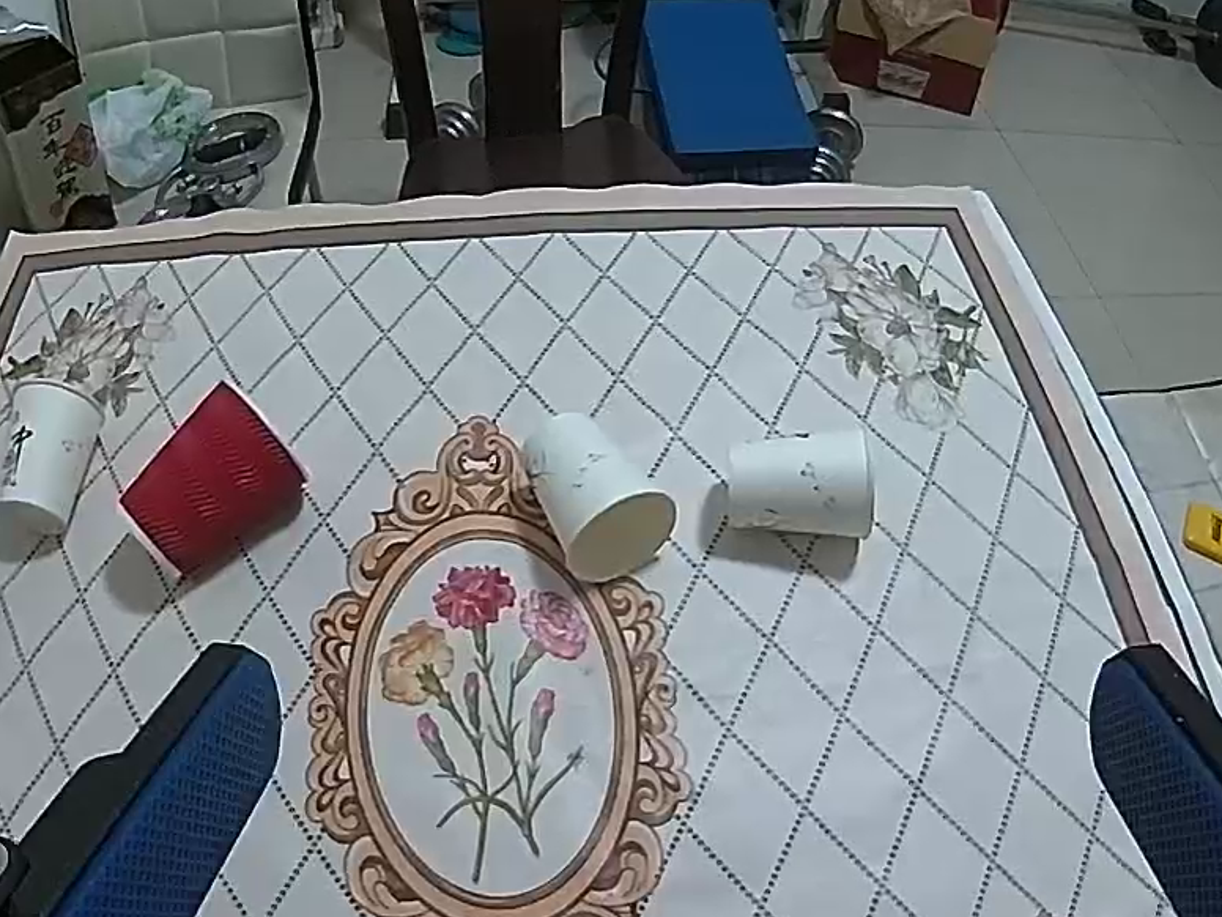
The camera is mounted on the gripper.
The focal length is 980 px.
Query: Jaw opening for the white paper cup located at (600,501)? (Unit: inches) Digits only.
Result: 2.4
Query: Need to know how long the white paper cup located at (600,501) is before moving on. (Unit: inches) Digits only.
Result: 4.1
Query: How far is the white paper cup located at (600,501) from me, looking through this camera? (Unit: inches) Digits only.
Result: 21.7
